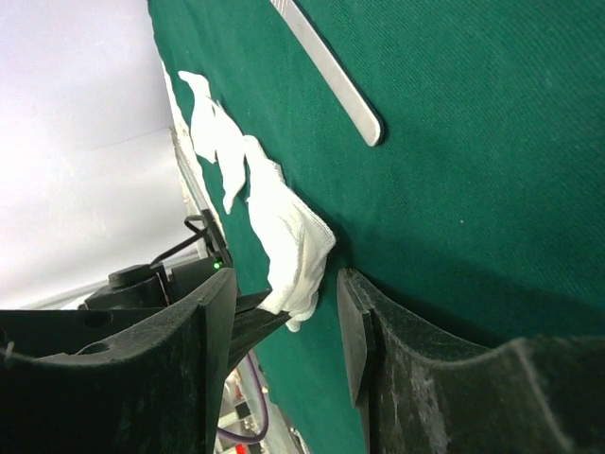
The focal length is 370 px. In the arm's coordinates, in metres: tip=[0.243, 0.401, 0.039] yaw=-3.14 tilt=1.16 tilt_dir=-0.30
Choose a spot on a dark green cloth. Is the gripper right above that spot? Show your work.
Dark green cloth: at (471, 217)
Going straight down, the gripper lands at: (306, 268)
Gap right in the picture: about 0.057 m
Gap up in the picture: about 0.055 m
Picture right, in the arm's axes = (cos(yaw), sin(yaw)) = (cos(-3.14), sin(-3.14)) = (-1.000, -0.002)
Picture up, in the arm's axes = (-sin(yaw), cos(yaw)) = (0.002, -1.000)
Move = gap right * picture right + gap up * picture up = 0.057 * (-1.000, -0.002) + 0.055 * (0.002, -1.000) = (-0.057, -0.055) m
New position = tip + move = (0.243, 0.401) + (-0.057, -0.055) = (0.186, 0.346) m
Distance to move = sqrt((-0.057)^2 + (-0.055)^2) = 0.079 m
Lined up (within 0.02 m)? 0.079 >= 0.02, so no
